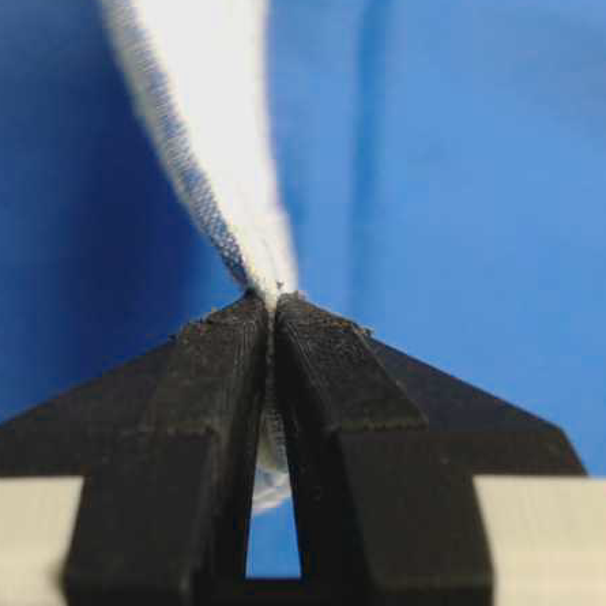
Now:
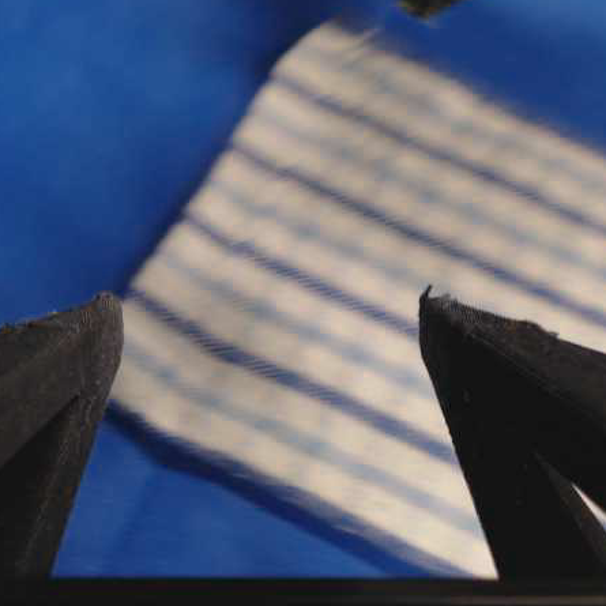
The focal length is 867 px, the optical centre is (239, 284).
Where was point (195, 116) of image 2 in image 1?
out of view
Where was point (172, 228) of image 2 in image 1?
out of view
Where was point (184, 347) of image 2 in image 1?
out of view
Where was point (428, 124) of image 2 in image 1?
out of view
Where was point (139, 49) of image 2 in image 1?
out of view
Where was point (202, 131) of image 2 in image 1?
out of view
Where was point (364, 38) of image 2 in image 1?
out of view
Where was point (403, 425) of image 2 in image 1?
out of view
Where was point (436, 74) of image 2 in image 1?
out of view
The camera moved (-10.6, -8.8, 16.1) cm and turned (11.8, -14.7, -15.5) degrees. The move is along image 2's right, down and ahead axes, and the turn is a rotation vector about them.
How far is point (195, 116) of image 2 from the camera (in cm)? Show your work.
Same point in image 1: out of view, so can't triangulate
Estimated depth: about 25.3 cm
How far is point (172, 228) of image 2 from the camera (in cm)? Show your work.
Same point in image 1: out of view, so can't triangulate
Estimated depth: about 23.5 cm
